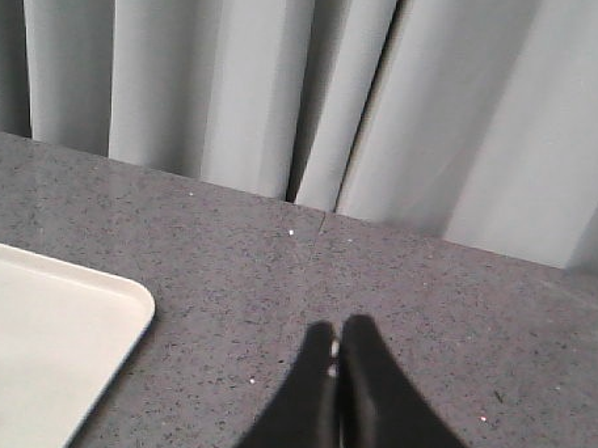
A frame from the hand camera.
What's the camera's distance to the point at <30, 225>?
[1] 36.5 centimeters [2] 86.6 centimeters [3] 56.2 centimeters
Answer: [3] 56.2 centimeters
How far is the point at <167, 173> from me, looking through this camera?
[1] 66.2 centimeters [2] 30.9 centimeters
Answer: [1] 66.2 centimeters
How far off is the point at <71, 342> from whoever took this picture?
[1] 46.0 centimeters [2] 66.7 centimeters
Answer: [1] 46.0 centimeters
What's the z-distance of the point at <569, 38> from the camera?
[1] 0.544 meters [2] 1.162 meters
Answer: [1] 0.544 meters
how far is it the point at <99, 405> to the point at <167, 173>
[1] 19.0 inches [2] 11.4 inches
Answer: [2] 11.4 inches
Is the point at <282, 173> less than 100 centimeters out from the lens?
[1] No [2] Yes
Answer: [2] Yes
